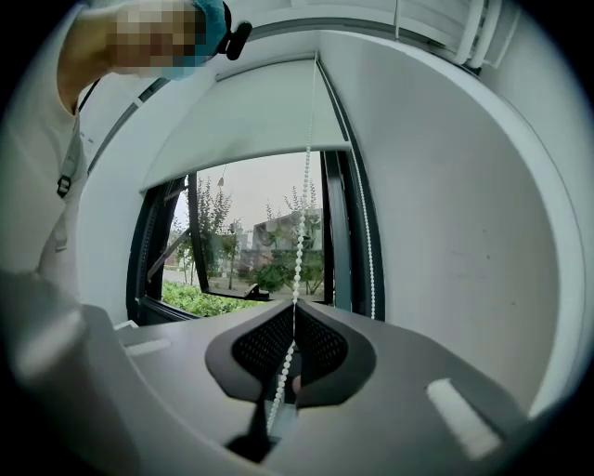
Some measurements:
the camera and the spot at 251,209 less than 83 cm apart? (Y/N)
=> Y
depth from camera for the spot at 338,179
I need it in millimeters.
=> 314 mm
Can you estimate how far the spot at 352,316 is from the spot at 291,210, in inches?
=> 20.2 in
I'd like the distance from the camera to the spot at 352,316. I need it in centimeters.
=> 7.7 cm
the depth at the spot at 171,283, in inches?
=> 35.4 in
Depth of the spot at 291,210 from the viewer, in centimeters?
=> 56.3 cm
